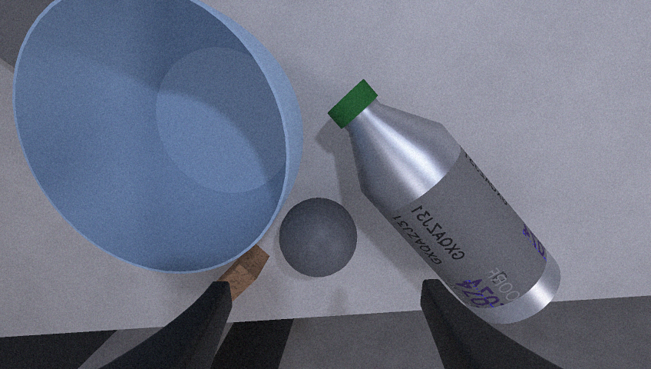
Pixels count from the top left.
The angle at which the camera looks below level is 70 deg.
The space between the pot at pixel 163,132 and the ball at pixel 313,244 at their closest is 1.2 cm.
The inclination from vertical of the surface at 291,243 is 56 deg.
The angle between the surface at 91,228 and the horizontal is 90 deg.
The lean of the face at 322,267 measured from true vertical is 66 deg.
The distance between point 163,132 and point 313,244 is 15.2 cm.
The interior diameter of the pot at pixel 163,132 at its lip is 14.4 cm.
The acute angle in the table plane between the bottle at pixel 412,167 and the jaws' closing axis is 47 deg.
